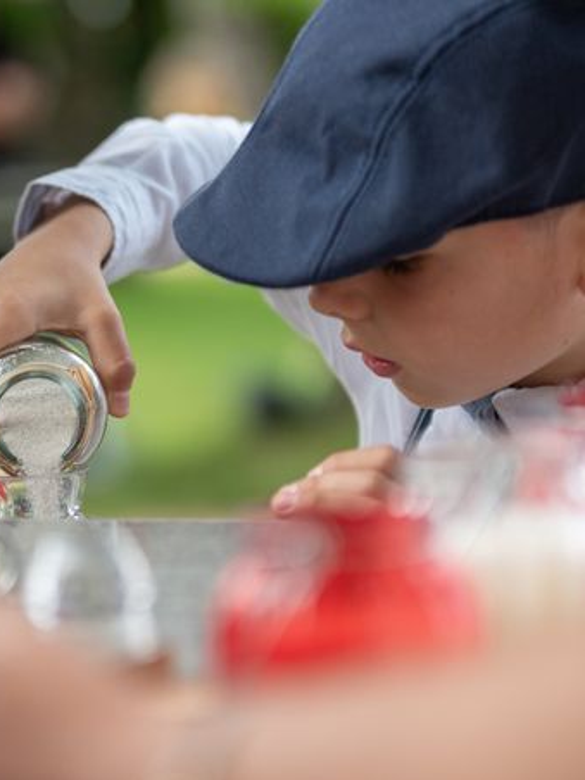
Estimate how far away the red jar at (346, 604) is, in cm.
133.8
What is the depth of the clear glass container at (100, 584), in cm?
146.2
